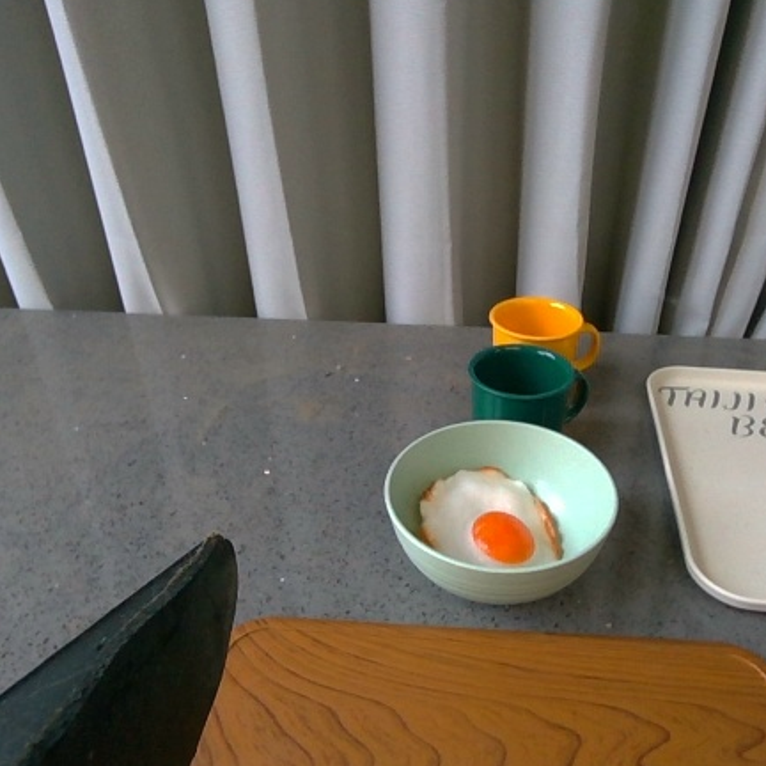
Query: teleop check: sideways distance from claw to the wooden cutting board at x=348, y=722, in cm? Format: JSON Use signs: + is right.
Result: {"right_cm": -5.4}
Query: Robot, how far forward along the tool axis is the wooden cutting board at x=348, y=722 from your fingertips, in cm? Format: JSON
Result: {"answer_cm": 12.7}
Query: The wooden cutting board at x=348, y=722 relative to the end effector axis, up/down, as seen from the wrist camera, in cm? Format: JSON Count up as positive.
Result: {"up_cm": -20.9}
